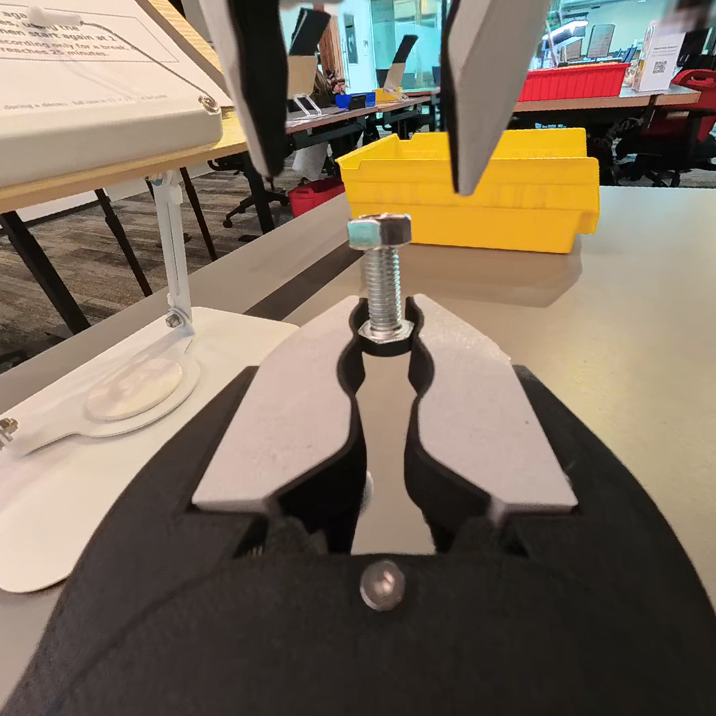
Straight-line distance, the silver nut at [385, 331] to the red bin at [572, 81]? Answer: roughly 180cm
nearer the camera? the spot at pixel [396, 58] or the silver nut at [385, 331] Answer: the silver nut at [385, 331]
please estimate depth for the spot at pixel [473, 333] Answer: roughly 10cm
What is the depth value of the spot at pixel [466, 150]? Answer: roughly 7cm
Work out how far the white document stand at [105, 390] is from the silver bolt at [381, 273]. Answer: roughly 27cm
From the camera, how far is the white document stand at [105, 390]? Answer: roughly 28cm
